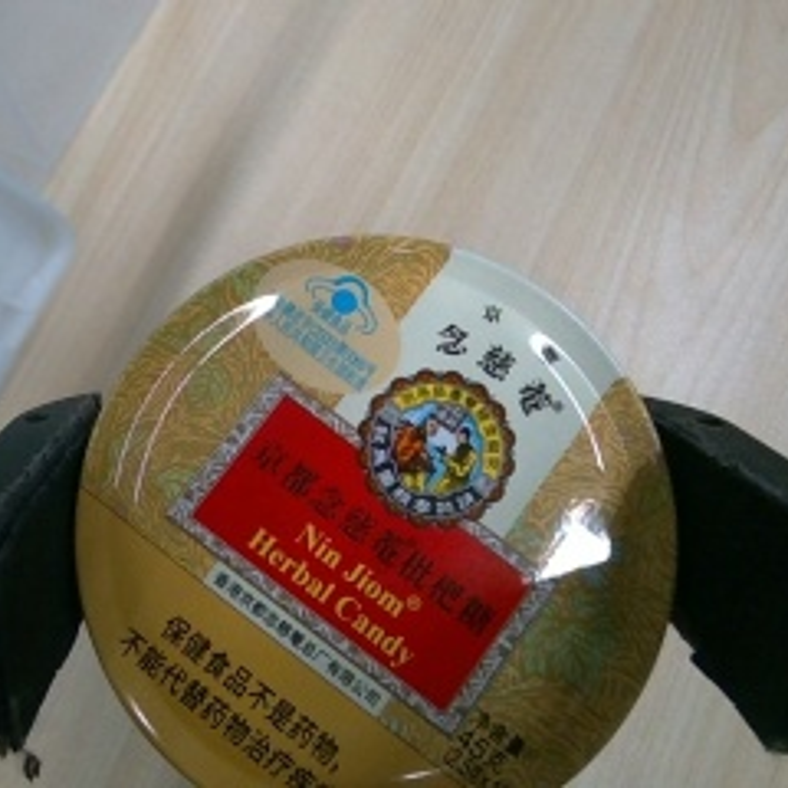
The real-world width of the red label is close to 0.5 inches.
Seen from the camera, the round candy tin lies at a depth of 3.1 inches.
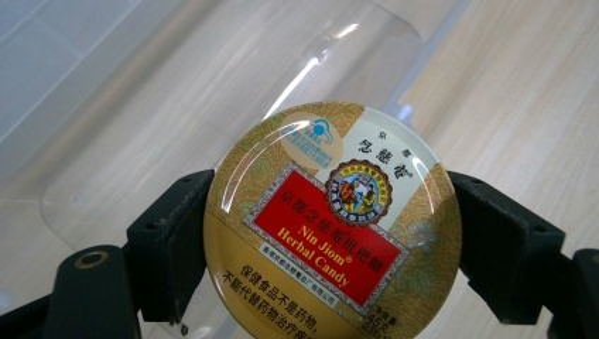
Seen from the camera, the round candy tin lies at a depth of 3.1 inches.
